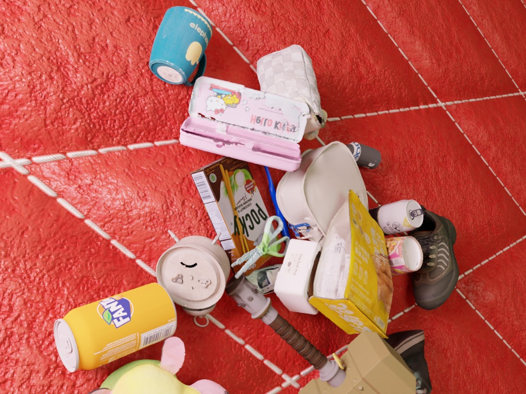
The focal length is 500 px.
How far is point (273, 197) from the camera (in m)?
0.918
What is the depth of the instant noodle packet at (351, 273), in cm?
89.9
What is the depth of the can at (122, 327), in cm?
66.2
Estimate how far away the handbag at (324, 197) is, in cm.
95.8
